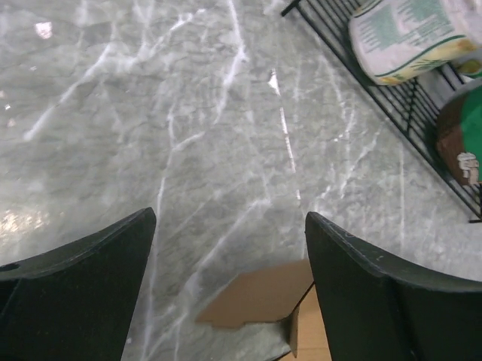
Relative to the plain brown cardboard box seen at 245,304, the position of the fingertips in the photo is higher.
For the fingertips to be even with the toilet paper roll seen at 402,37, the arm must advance 8.3 inches.
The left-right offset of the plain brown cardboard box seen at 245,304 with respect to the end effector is 0.4 inches right.
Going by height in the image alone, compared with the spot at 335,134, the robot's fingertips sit lower.
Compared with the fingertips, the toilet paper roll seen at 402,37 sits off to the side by 6.4 inches right.
